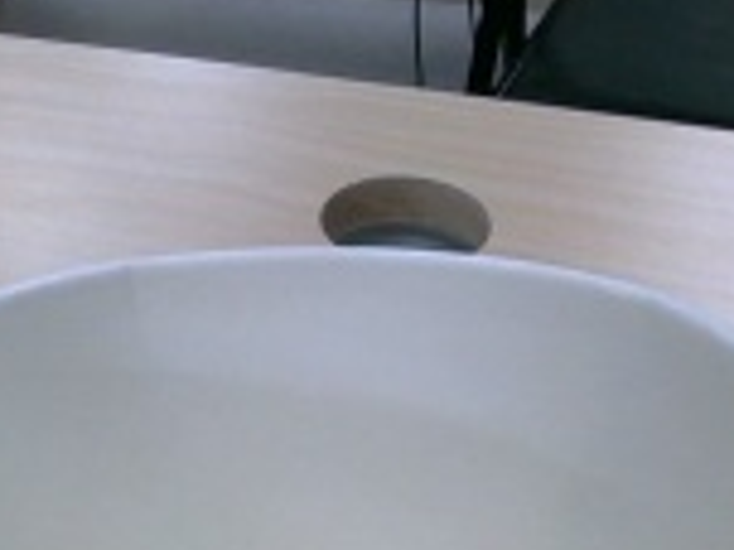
In this image, the depth of point (552, 533) is roughly ten centimetres.
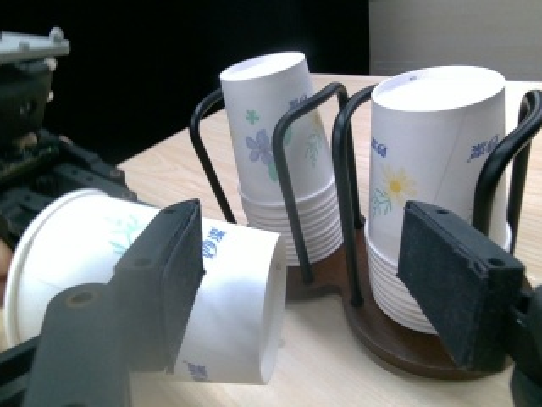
In this image, the depth of point (141, 163) is roughly fifty-two centimetres.
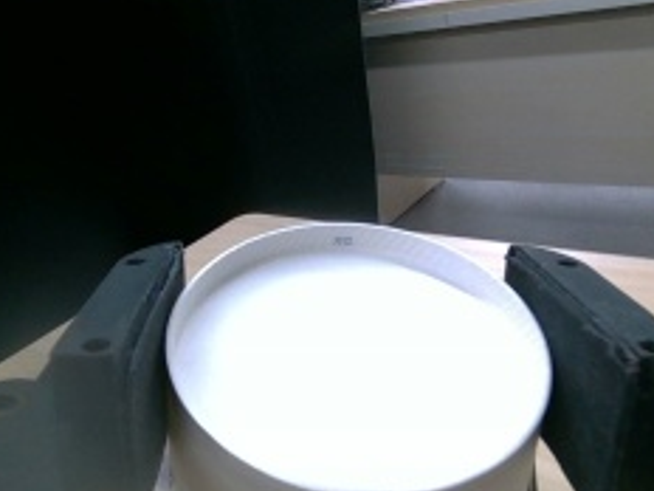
In this image, the depth of point (610, 201) is roughly one hundred fifty-seven centimetres.
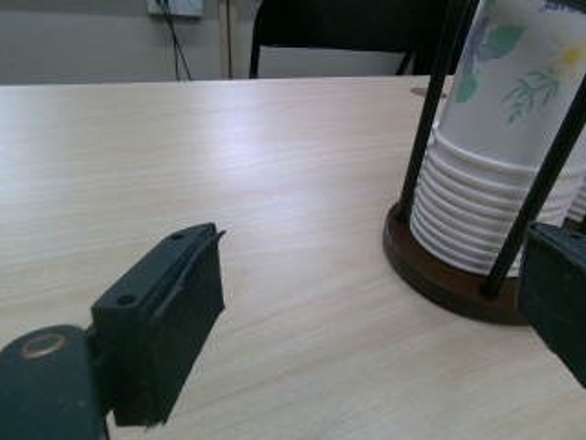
In this image, the depth of point (555, 395) is roughly fourteen centimetres.
